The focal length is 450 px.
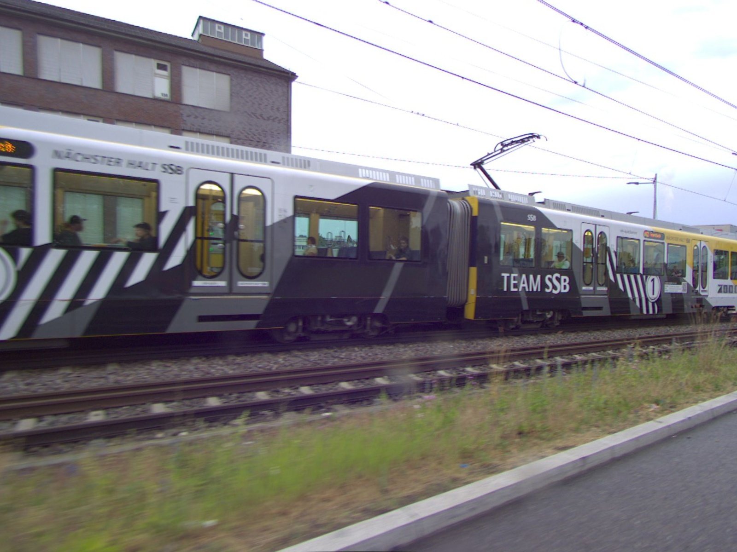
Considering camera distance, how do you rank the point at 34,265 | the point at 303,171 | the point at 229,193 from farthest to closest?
the point at 303,171 > the point at 229,193 > the point at 34,265

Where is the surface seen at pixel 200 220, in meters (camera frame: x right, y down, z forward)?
(-3.79, -1.22, 10.21)

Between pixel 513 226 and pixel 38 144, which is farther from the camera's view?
pixel 513 226

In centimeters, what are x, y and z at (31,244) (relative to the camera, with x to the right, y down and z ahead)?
(-493, -43, 659)

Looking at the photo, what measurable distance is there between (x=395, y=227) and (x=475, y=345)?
12.7 feet

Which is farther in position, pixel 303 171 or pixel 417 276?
pixel 417 276

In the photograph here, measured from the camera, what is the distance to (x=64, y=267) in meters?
6.83

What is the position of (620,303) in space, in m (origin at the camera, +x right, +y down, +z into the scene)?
(8.44, 0.89, 15.25)

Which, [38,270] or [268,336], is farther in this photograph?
[268,336]

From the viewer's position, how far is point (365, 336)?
10.3m

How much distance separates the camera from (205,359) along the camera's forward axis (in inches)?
318

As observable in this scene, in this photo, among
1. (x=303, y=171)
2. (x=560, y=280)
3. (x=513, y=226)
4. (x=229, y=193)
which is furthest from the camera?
(x=513, y=226)

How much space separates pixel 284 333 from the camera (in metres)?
9.14

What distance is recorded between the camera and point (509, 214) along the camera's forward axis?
1201cm

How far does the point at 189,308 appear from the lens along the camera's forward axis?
7.79 metres

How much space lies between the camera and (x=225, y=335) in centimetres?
1017

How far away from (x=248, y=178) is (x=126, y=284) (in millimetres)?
2719

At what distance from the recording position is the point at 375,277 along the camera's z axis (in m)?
9.76

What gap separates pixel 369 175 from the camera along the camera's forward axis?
10.1 m

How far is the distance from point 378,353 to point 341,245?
2570 millimetres

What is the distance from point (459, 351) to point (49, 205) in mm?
7408

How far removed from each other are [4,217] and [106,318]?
194cm

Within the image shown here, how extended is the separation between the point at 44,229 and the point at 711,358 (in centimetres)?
1059
